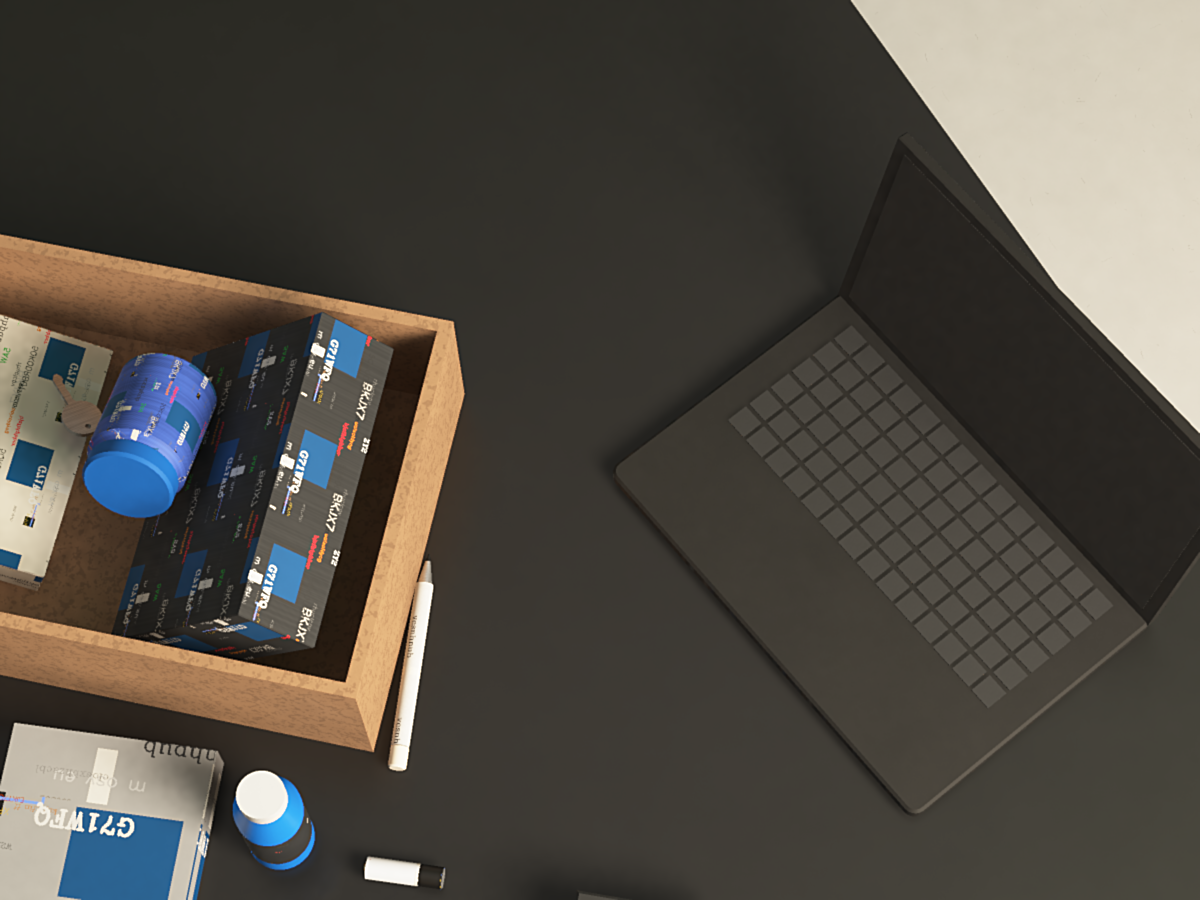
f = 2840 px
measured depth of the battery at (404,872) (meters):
1.81
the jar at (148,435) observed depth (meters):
1.78
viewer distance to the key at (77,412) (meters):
1.89
